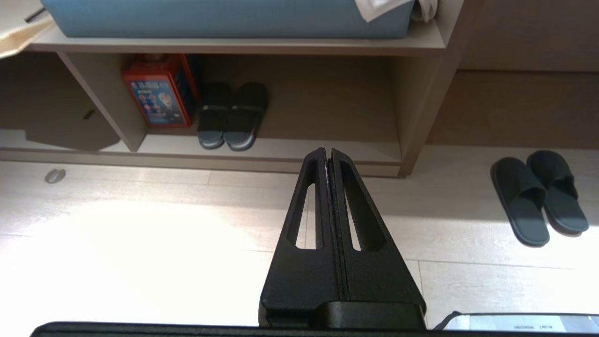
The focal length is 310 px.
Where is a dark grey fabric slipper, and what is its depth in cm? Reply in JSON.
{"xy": [518, 187], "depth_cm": 82.6}
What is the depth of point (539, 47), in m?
1.08
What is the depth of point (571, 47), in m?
1.07
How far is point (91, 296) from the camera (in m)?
0.74
